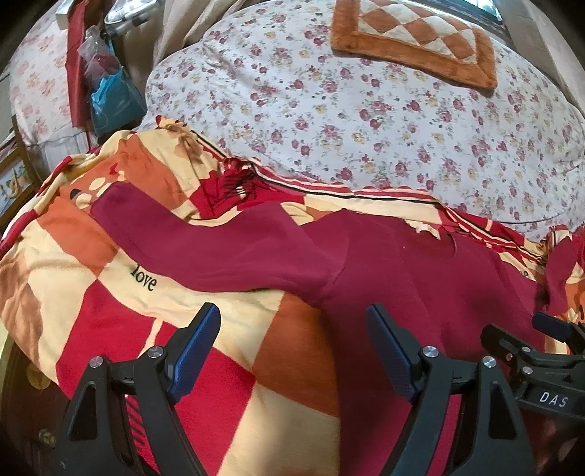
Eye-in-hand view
Q1. is the sleeve at [219, 252] nearer to camera compared to the flowered quilt at [367, 119]
(yes/no)
A1. yes

Q2. Is the blanket at [120, 304] located more distant from the camera compared to point [245, 373]? (yes/no)
A2. yes

Q3. How far into the scene is point [306, 180], counting from the camera, in metres? A rough figure will do. Tell me briefly.
A3. Looks like 0.44 m.

Q4. Report the depth value at point [183, 168]. Use metres. A rough figure will do. Tell me briefly.
A4. Somewhere near 0.39 m.

Q5. How far back from the lens is point [452, 379], in metres? A rough figure will do. Tell me briefly.
A5. Maybe 0.05 m.

